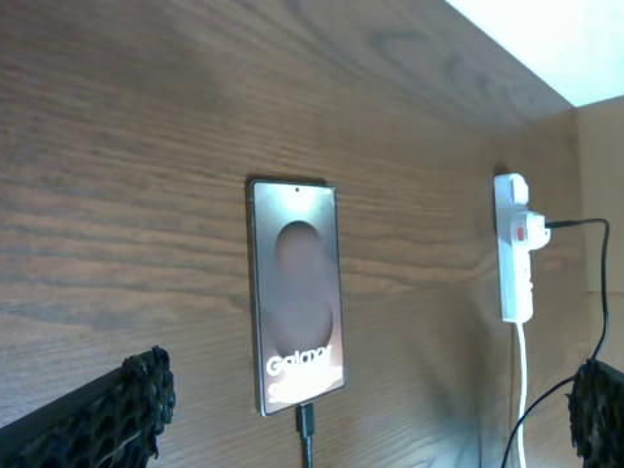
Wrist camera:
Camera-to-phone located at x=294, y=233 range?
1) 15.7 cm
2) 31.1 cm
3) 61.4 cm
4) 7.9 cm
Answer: 2
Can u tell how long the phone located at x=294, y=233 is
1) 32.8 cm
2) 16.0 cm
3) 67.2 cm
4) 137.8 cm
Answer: 2
